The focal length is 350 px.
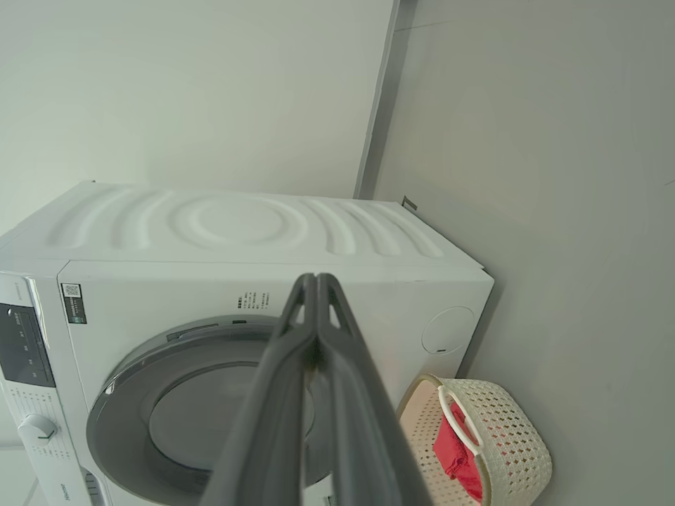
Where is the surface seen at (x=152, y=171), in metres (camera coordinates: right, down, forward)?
(-0.519, -0.227, 0.931)

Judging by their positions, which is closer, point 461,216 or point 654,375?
point 654,375

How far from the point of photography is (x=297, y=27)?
0.90m

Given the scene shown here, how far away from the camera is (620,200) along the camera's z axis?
46.0 cm

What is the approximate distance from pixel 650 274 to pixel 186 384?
0.64 metres

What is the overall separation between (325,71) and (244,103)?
9.18 inches

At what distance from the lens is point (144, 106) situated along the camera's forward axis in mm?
871

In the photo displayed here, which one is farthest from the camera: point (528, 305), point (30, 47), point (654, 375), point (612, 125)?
point (30, 47)

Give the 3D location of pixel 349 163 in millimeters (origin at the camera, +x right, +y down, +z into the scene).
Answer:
(28, -266, 1068)

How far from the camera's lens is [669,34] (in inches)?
16.07

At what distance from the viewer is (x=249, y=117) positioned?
0.95m

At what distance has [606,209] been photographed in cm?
47.6

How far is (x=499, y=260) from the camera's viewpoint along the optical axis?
2.126 ft

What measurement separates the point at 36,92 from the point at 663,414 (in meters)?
1.31

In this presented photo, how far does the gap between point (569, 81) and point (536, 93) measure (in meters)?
0.05

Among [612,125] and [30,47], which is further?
[30,47]

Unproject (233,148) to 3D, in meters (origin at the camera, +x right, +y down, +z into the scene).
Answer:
(-0.296, -0.291, 0.965)

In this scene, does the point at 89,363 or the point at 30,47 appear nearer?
the point at 89,363

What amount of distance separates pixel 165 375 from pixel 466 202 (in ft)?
2.12

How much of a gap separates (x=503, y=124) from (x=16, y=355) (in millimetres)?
883

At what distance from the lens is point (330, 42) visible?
0.94 metres

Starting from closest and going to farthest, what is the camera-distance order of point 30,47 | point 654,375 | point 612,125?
point 654,375 → point 612,125 → point 30,47

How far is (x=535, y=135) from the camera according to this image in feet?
1.92
